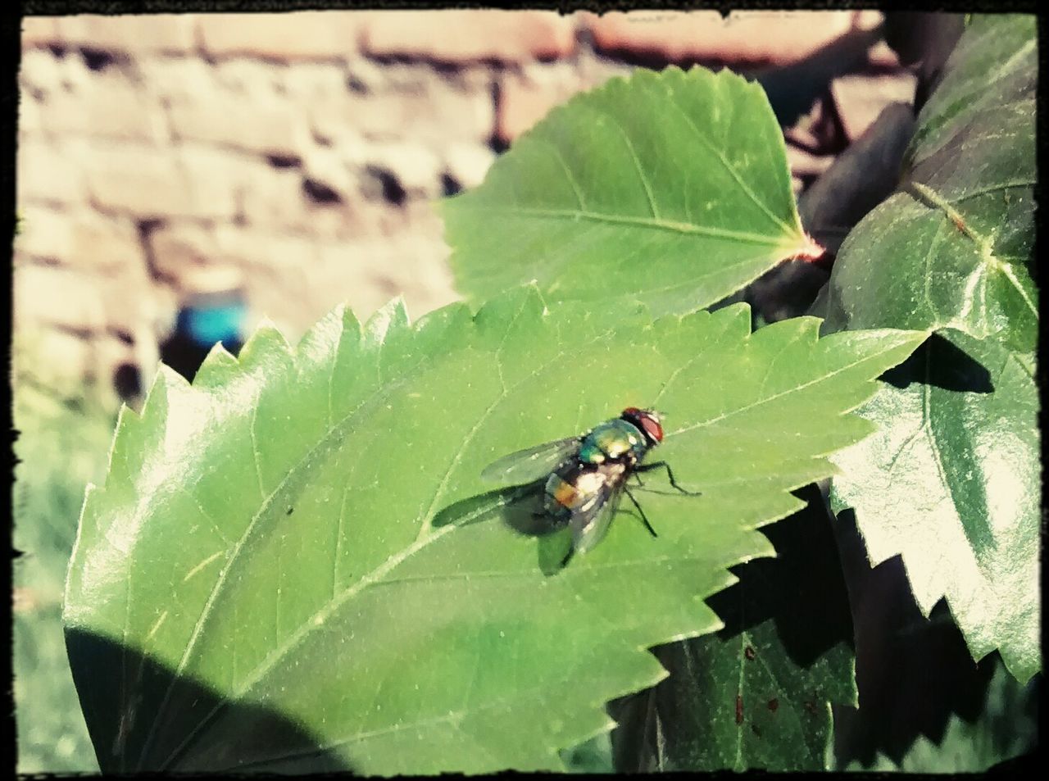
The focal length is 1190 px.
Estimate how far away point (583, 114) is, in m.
0.096
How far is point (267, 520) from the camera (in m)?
0.072
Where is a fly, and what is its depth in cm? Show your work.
Pixel: (588, 474)
Edge pixels: (483, 478), (662, 440)
Size in the image = sqrt((662 - 483)^2 + (478 - 440)^2) = 183 px
Physical size ≈ 1.1 cm
Distance = focal length * physical size / size in the image = 1190 * 1.1 / 183 = 7.2 cm
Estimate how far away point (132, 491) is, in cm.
7.3
